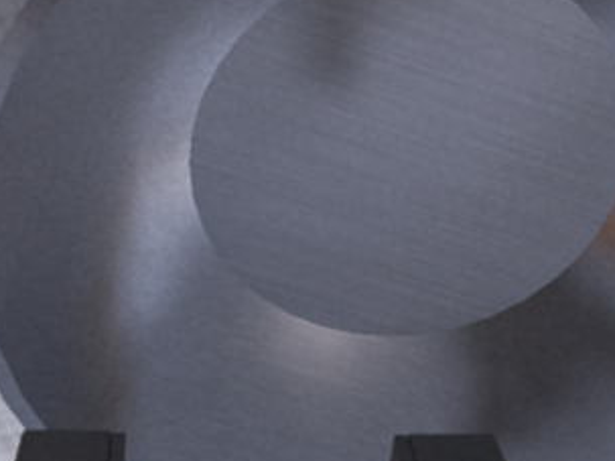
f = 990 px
Q: the depth at the bowl at (467, 161) (mm)? No need to be exact. Number only.
A: 160
Q: Camera-to-pixel (45, 153) range (mm)? No need to be exact. Number only.
A: 132
Q: Along the viewing direction, how far away is pixel (206, 230) (mm)? No need to be exact. Number only.
A: 164
Q: Say the depth of pixel (187, 378). I need it in mm. No need to be exact. Number only.
A: 166
Q: What's the depth of pixel (234, 388) in this frame (mm)? No need to be exact. Number only.
A: 171
Q: Looking at this photo, what's the depth of pixel (536, 151) (mm)? No need to be exact. Number only.
A: 160
